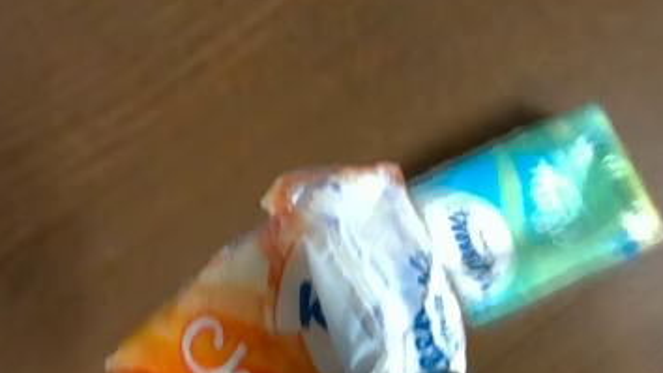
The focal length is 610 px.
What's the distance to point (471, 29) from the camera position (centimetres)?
Close to 24 centimetres.

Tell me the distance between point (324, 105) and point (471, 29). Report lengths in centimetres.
Straight line: 7 centimetres.

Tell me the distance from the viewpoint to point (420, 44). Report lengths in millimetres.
Roughly 241 millimetres from the viewpoint.

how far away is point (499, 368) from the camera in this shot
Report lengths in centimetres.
Maybe 23 centimetres.

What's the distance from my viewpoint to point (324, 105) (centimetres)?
Looks like 24 centimetres.

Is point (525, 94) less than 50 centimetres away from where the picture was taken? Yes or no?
yes

